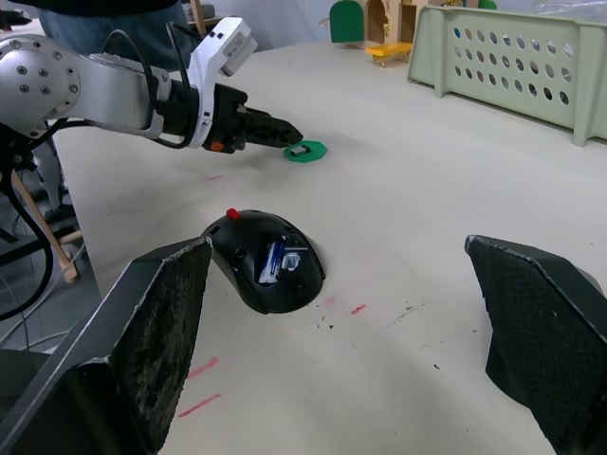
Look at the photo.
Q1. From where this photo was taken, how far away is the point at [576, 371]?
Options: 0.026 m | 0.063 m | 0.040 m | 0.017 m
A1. 0.063 m

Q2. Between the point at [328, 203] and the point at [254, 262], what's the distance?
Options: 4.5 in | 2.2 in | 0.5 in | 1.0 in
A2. 4.5 in

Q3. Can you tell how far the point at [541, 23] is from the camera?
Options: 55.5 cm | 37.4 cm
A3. 37.4 cm

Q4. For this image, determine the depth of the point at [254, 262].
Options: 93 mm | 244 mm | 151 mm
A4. 244 mm

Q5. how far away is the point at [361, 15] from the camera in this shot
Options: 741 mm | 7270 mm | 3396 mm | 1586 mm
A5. 741 mm

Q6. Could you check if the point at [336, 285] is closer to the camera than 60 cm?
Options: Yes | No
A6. Yes

